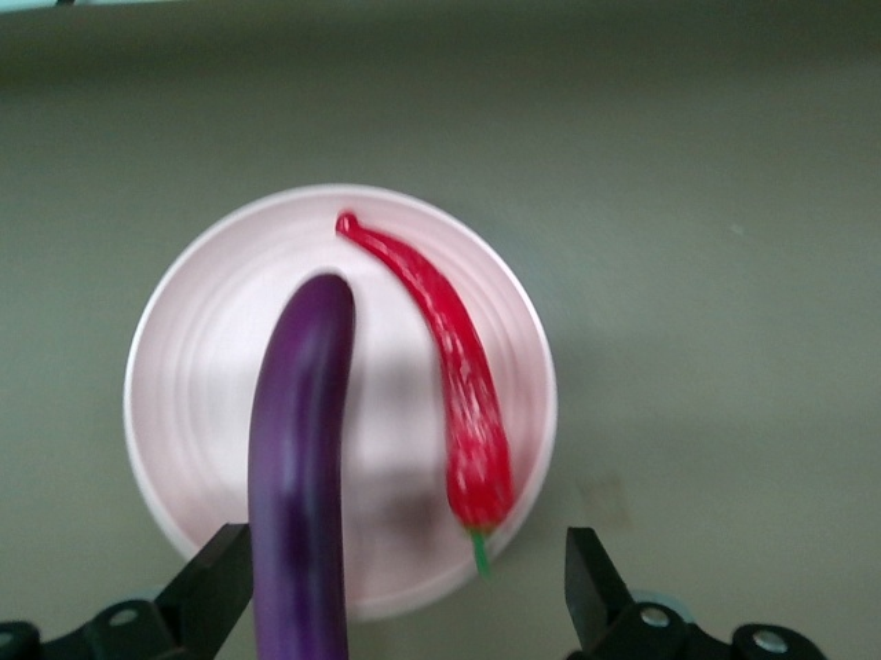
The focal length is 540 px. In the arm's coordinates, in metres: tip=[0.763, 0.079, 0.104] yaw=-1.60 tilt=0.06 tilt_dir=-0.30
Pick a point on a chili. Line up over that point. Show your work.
Chili: at (461, 399)
Going straight down, the gripper lands at: (421, 452)
Offset right in the picture ≈ 0.019 m
Offset up in the picture ≈ 0.031 m
Picture right, in the arm's axes = (cos(yaw), sin(yaw)) = (cos(-1.60), sin(-1.60)) = (-0.029, -1.000)
Picture up, in the arm's axes = (-sin(yaw), cos(yaw)) = (1.000, -0.029)
Move = offset right × picture right + offset up × picture up = 0.019 × (-0.029, -1.000) + 0.031 × (1.000, -0.029) = (0.030, -0.020) m
Goal = tip + move = (0.763, 0.079) + (0.030, -0.020) = (0.793, 0.059) m
Length of the move = √(0.030² + (-0.020)²) = 0.036 m
Lined up before the move (within 0.02 m)? 0.036 ≥ 0.02, so no
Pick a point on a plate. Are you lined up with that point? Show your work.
Plate: at (179, 399)
Going straight down, the gripper lands at: (421, 452)
Offset right in the picture ≈ -0.118 m
Offset up in the picture ≈ 0.031 m
Picture right, in the arm's axes = (cos(yaw), sin(yaw)) = (cos(-1.60), sin(-1.60)) = (-0.029, -1.000)
Picture up, in the arm's axes = (-sin(yaw), cos(yaw)) = (1.000, -0.029)
Move = offset right × picture right + offset up × picture up = -0.118 × (-0.029, -1.000) + 0.031 × (1.000, -0.029) = (0.034, 0.117) m
Goal = tip + move = (0.763, 0.079) + (0.034, 0.117) = (0.797, 0.196) m
Length of the move = √(0.034² + 0.117²) = 0.122 m
Lined up (within 0.02 m)? 0.122 ≥ 0.02, so no
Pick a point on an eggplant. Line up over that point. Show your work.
Eggplant: at (296, 454)
Going straight down, the gripper lands at: (421, 452)
Offset right in the picture ≈ -0.051 m
Offset up in the picture ≈ 0.013 m
Picture right, in the arm's axes = (cos(yaw), sin(yaw)) = (cos(-1.60), sin(-1.60)) = (-0.029, -1.000)
Picture up, in the arm's axes = (-sin(yaw), cos(yaw)) = (1.000, -0.029)
Move = offset right × picture right + offset up × picture up = -0.051 × (-0.029, -1.000) + 0.013 × (1.000, -0.029) = (0.014, 0.051) m
Goal = tip + move = (0.763, 0.079) + (0.014, 0.051) = (0.777, 0.130) m
Length of the move = √(0.014² + 0.051²) = 0.053 m
Lined up before the move (within 0.02 m)? 0.053 ≥ 0.02, so no
